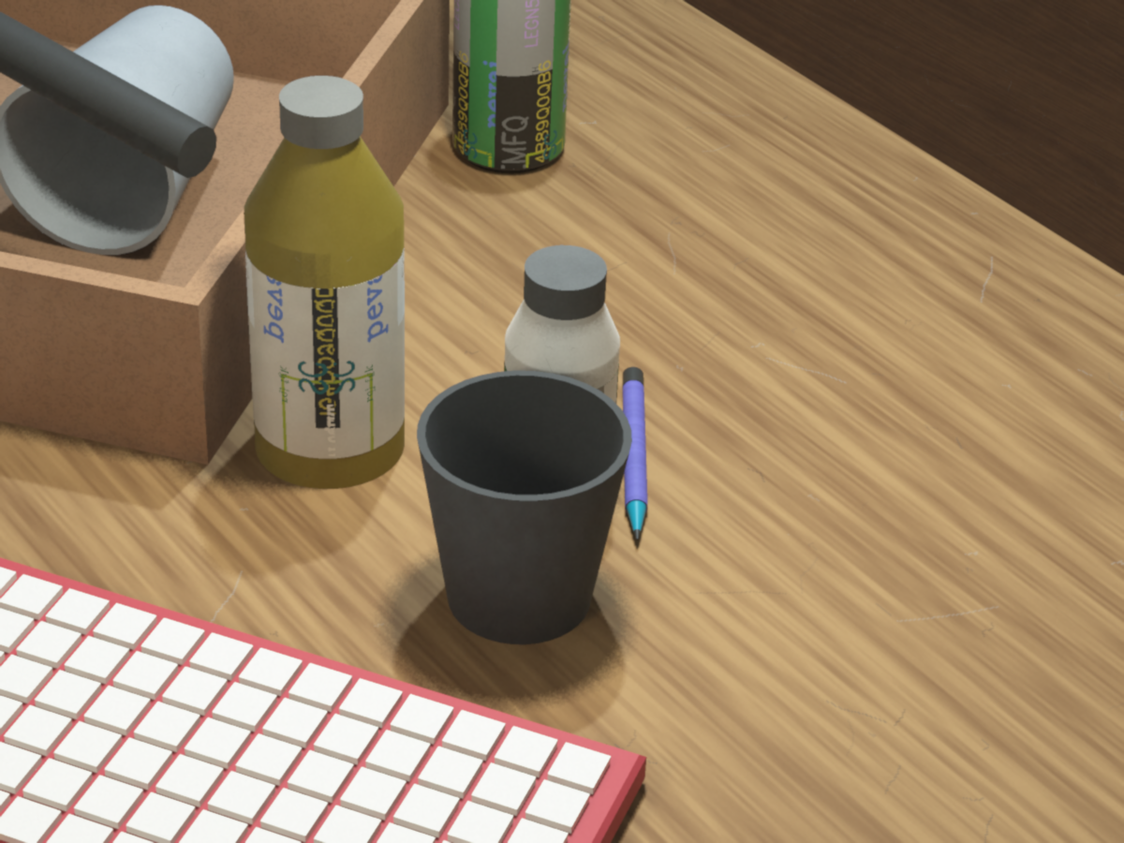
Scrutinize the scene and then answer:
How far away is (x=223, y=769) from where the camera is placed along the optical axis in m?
0.810

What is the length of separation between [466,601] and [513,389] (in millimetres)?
79

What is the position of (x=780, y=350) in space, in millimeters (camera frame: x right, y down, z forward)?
(92, -30, 1038)

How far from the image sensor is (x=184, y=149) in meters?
0.943

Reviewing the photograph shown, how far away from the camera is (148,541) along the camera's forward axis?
924 millimetres

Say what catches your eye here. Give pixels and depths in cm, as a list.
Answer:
- bottle (326, 296): 89.9 cm
- cup (96, 169): 110.4 cm

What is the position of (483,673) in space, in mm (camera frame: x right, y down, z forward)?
(-28, 89, 872)

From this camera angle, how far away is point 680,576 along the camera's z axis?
0.919 m

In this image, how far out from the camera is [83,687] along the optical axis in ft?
2.738

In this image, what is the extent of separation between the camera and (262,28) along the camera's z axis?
3.898 ft

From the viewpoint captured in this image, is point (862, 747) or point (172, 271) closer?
point (862, 747)

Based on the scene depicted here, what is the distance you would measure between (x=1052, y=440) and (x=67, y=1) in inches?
21.08

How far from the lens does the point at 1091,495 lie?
967 mm

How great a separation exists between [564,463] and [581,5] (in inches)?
17.61

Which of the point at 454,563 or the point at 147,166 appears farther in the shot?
the point at 147,166

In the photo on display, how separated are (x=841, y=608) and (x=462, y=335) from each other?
222 mm

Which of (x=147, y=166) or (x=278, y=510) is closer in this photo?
(x=278, y=510)

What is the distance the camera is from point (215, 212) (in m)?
1.104
